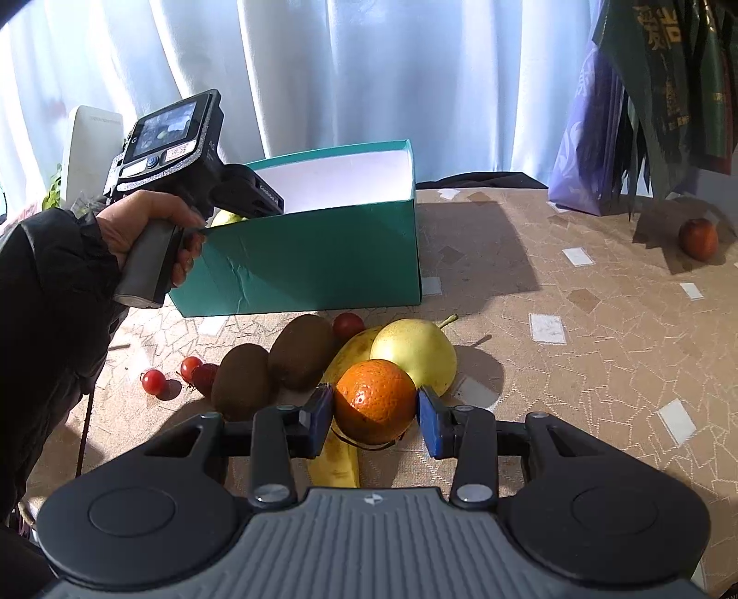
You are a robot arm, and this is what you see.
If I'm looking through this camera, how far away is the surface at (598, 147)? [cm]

Estimated at 37.8 cm.

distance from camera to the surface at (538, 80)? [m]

Somewhere near 0.464 m.

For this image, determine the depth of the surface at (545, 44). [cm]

Depth: 40.8 cm.

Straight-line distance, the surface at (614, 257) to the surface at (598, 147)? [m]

Straight line: 0.172 m.

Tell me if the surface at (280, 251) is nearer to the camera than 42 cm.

yes

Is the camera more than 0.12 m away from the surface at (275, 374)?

yes

